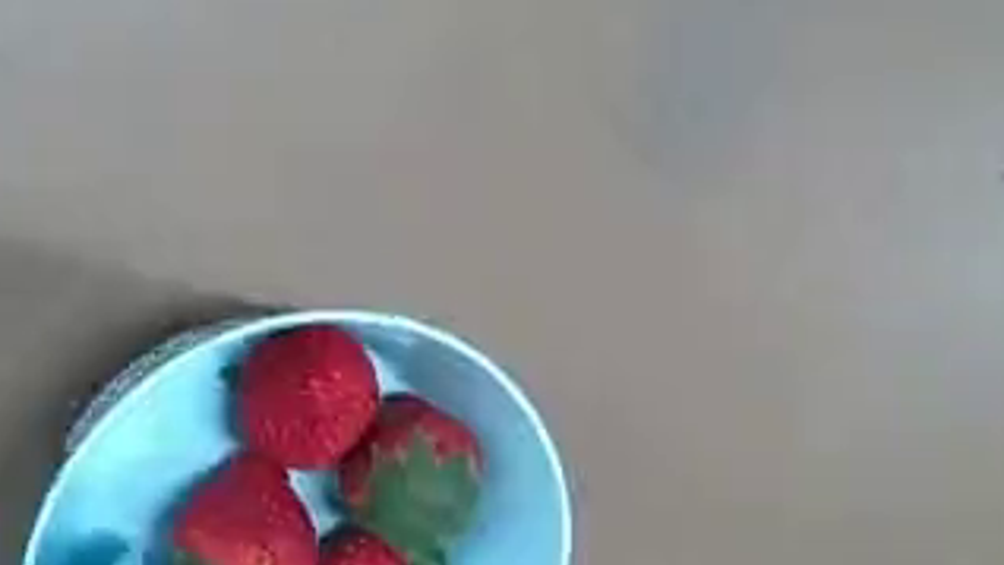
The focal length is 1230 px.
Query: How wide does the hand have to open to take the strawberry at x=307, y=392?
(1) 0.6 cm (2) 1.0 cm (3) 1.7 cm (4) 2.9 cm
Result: 4
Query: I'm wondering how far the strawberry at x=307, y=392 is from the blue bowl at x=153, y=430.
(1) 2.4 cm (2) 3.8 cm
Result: 2
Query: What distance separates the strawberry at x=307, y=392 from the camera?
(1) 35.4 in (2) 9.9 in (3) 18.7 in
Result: 2
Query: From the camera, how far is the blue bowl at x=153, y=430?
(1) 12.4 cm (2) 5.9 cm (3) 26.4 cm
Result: 3
